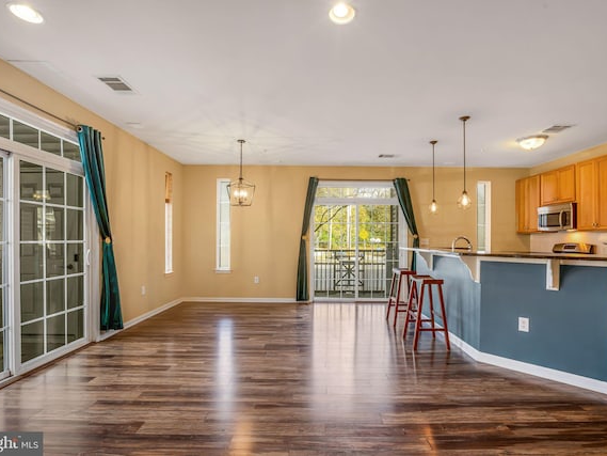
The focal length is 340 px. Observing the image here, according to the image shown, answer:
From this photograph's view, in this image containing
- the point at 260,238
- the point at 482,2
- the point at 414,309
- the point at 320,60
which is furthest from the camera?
the point at 260,238

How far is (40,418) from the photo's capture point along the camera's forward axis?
2432 millimetres

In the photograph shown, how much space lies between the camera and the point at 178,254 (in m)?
6.65

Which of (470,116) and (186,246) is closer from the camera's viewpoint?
(470,116)

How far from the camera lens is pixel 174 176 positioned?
21.2 feet

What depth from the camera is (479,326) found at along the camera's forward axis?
3.53m

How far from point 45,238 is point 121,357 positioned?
143 centimetres

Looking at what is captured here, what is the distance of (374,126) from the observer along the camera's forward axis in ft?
14.4

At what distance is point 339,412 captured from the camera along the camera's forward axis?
8.20ft

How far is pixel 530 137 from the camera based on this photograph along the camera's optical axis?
4388 millimetres

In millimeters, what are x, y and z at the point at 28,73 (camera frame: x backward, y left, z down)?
(-3115, 2461, -1385)

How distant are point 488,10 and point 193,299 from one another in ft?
20.9

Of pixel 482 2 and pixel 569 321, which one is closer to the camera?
pixel 482 2

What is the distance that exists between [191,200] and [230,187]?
0.85 m

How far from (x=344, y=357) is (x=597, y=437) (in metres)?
2.08

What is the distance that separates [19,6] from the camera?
221 cm

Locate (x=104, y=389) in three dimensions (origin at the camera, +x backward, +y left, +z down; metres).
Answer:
(-2.89, 1.66, 1.35)

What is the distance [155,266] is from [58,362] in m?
2.30

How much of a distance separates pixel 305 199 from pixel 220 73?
12.8ft

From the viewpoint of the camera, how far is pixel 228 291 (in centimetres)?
678

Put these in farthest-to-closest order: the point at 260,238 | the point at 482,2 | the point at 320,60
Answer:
the point at 260,238 → the point at 320,60 → the point at 482,2

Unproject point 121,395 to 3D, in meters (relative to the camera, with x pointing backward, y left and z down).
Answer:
(-2.78, 1.46, 1.35)
